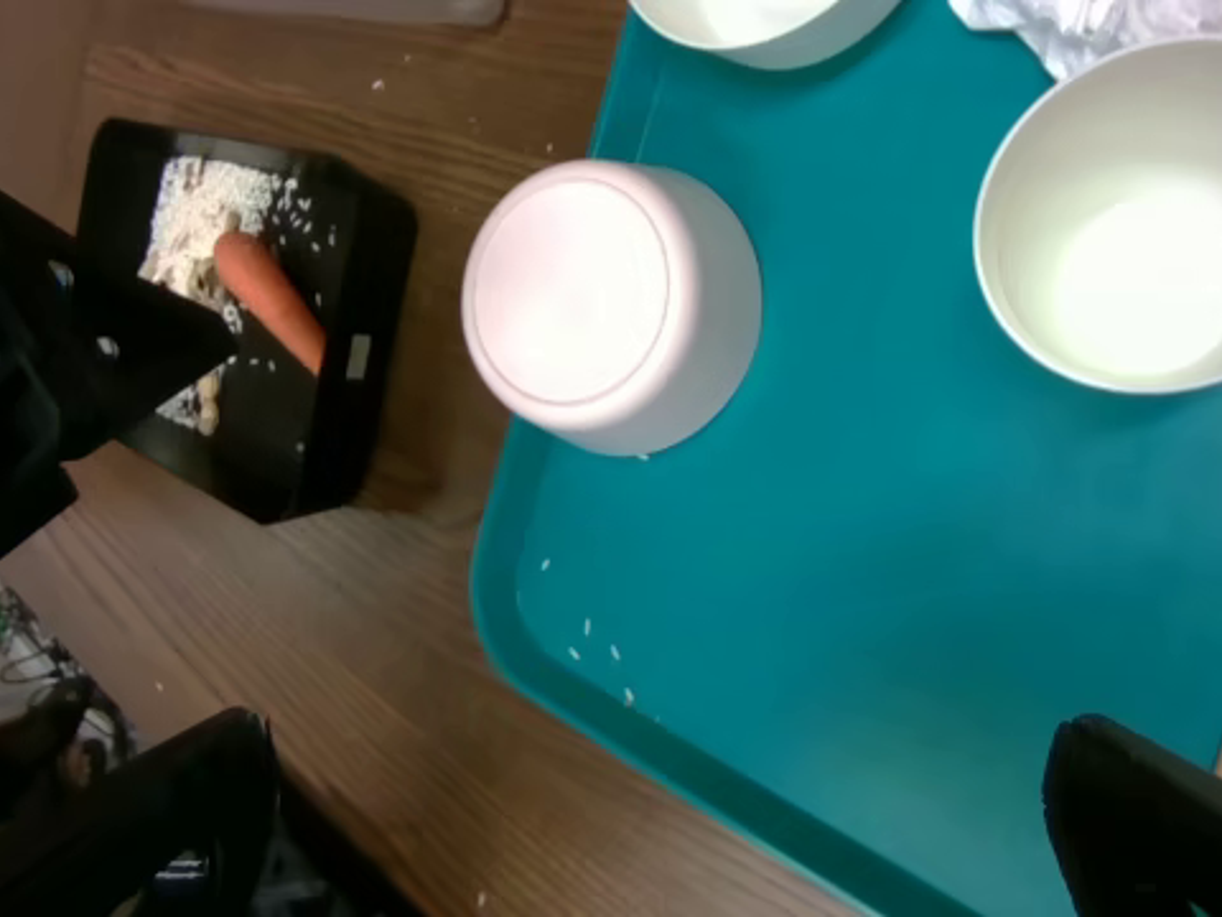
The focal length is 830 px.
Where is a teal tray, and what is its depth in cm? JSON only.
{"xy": [948, 556], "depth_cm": 28.0}
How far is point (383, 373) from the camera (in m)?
0.426
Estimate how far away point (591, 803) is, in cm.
35.9
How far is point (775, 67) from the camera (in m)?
0.304
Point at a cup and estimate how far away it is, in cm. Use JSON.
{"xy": [612, 289], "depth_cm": 28.6}
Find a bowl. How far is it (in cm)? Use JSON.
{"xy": [1179, 202], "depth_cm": 22.7}
